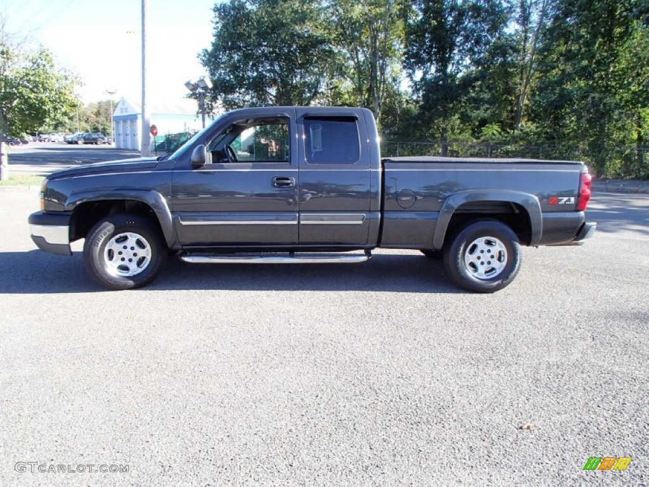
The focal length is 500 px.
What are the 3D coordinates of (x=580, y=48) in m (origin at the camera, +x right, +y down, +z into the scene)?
(11.06, -8.41, 21.77)

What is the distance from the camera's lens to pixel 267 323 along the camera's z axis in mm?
4539

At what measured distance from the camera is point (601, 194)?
17.0 meters

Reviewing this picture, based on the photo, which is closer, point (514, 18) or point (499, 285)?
point (499, 285)

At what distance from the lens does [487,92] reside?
88.0 feet

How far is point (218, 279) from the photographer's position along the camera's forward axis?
5945 millimetres

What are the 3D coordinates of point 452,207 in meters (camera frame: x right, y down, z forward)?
(1.37, -0.38, 5.38)

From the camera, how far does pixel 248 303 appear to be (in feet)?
16.7

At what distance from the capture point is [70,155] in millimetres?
38375

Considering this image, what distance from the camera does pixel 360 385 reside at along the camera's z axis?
136 inches

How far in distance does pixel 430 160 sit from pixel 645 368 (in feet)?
9.25

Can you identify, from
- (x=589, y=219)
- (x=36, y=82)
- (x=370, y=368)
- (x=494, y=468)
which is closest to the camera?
(x=494, y=468)

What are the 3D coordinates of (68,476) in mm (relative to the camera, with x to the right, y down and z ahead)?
(-1284, 1166, 2527)

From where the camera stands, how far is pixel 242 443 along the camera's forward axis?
110 inches

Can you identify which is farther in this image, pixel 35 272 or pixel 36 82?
pixel 36 82

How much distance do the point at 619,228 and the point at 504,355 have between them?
23.8 feet

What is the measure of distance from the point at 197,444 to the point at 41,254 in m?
5.45

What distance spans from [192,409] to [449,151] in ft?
82.2

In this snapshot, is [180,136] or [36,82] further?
[180,136]

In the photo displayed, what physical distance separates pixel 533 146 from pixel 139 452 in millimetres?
24593

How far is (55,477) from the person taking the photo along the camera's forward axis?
2.52m

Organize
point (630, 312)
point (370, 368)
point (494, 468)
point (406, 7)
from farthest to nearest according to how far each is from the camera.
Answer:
point (406, 7) → point (630, 312) → point (370, 368) → point (494, 468)

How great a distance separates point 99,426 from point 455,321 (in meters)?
3.08
